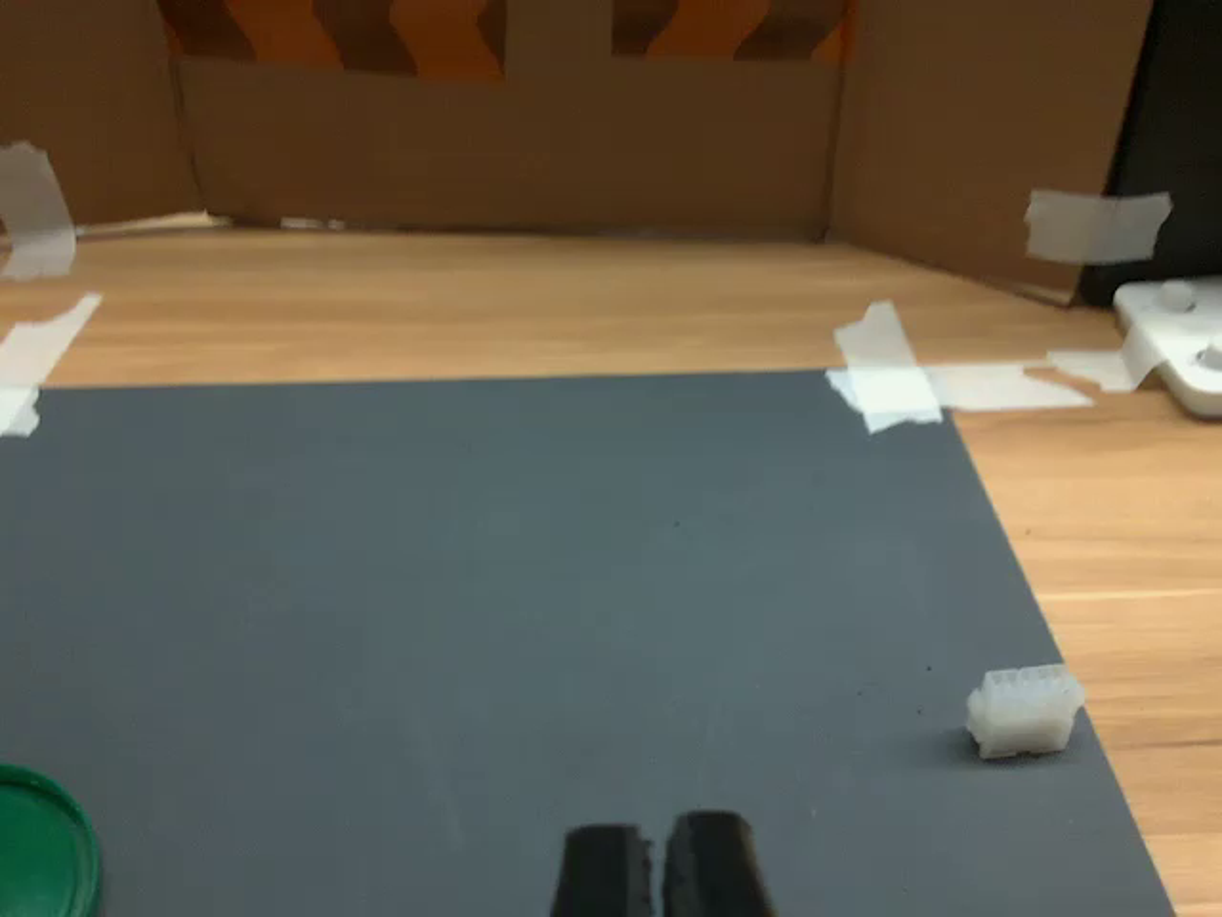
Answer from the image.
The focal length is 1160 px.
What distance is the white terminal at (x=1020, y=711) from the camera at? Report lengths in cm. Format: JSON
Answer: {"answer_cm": 31.7}
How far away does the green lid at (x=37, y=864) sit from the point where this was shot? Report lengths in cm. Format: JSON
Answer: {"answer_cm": 29.8}
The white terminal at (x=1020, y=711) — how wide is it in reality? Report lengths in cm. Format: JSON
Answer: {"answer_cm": 3.1}
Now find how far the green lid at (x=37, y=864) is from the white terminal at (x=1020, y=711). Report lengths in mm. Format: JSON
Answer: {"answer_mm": 260}
